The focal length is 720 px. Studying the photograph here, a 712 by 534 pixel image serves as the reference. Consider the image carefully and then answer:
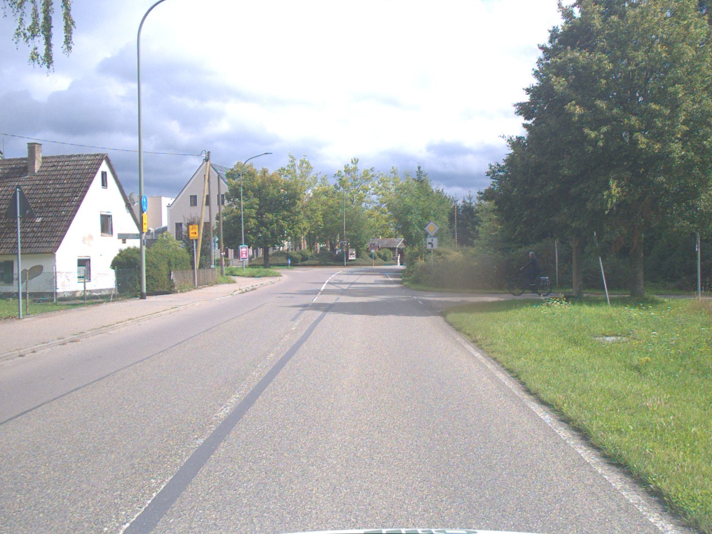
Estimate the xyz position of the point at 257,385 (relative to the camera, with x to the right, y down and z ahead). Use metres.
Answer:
(-1.21, 1.39, 8.90)

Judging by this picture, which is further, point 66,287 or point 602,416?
point 66,287

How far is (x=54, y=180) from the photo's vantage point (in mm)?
39958

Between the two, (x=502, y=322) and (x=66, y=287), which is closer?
(x=502, y=322)

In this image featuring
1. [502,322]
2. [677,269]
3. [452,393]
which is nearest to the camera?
[452,393]

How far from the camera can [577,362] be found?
10.1m

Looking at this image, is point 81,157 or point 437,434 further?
point 81,157

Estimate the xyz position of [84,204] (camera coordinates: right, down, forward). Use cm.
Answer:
(-1434, -314, 3853)

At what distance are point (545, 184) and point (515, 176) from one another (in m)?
1.15

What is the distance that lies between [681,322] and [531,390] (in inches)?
306

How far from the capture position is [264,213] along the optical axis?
7964 cm

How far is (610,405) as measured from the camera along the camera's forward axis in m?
7.17

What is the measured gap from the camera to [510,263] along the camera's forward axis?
115 ft

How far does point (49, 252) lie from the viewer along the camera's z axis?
119ft

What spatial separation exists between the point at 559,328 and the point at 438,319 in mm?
4656

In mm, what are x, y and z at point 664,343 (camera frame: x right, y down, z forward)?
(5072, 1195, 11644)

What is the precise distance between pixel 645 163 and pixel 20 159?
3478cm

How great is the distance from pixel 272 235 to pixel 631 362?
70.9m

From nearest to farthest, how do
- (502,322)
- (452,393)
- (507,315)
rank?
1. (452,393)
2. (502,322)
3. (507,315)

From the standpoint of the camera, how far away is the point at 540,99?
2274 cm

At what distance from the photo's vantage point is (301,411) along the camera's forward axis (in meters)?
7.43

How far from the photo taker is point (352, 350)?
40.7 feet

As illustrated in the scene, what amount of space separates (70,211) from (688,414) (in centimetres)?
3612
